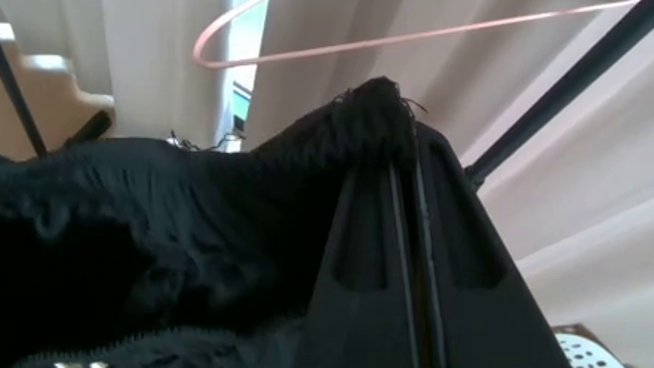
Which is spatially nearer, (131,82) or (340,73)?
(340,73)

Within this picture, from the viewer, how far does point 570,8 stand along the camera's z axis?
0.493 meters

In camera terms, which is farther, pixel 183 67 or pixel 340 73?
pixel 183 67

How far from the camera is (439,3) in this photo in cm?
58.5

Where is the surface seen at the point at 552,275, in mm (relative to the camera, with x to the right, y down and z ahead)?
(460, 186, 958)

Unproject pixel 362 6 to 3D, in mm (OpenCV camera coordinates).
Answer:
(52, -254, 677)

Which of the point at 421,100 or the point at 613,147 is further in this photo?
the point at 421,100

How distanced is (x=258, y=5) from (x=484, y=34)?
37.2 centimetres

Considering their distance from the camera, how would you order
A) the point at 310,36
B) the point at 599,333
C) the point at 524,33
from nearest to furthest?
the point at 524,33, the point at 310,36, the point at 599,333

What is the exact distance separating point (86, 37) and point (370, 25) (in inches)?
30.43

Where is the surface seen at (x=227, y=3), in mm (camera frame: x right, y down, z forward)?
(-159, -291, 778)

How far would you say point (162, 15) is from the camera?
0.929 meters

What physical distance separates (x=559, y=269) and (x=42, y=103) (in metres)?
1.360

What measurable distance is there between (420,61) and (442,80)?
2.37 inches

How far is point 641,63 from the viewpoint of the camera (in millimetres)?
544

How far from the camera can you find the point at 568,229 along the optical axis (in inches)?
30.35

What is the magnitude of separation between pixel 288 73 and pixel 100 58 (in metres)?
0.604

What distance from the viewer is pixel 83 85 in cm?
133.3

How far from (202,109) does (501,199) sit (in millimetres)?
662

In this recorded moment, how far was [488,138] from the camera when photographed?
697mm

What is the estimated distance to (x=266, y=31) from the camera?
0.725 m

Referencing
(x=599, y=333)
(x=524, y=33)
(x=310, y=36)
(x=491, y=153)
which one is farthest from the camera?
(x=599, y=333)

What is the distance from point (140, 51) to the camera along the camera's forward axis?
3.342ft
